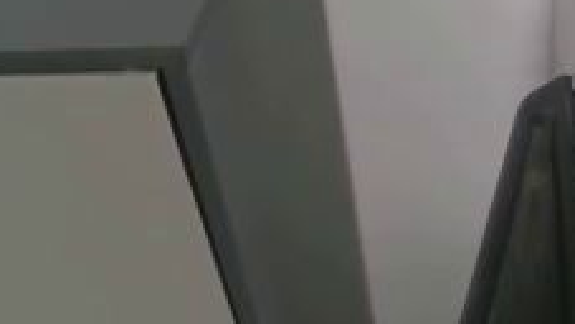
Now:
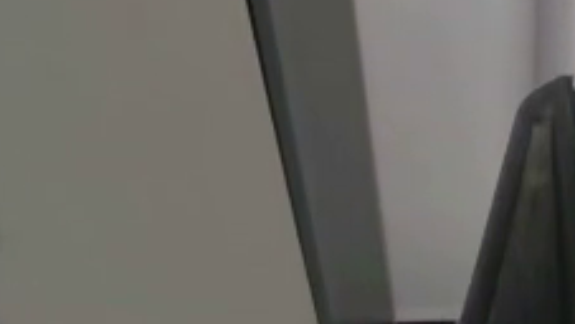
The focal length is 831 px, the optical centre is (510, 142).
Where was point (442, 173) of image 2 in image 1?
[443, 272]
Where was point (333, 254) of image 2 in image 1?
out of view
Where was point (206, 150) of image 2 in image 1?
out of view
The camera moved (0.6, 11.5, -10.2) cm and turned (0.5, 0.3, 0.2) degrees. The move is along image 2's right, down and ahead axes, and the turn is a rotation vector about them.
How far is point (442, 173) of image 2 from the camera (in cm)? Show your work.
In image 1: (443, 272)
Lens distortion: small
With the camera's turn undone = (443, 272) rotated by (-0.5, -0.3, -0.2) degrees = (439, 280)
Shift in y = 280 - 173 = 107 px
Pixels from centre = 280 - 142 = 138 px
Depth = (focal length * move down - pixels from centre * move ahead) / shift = (831 * 11.5 - 138 * (-10.2)) / 107 = (9556.5 - (-1407.6)) / 107 = 10964.1 / 107 = 102.5 cm
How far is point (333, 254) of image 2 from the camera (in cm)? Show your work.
In image 1: out of view, so can't triangulate
Depth ≈ 66.7 cm
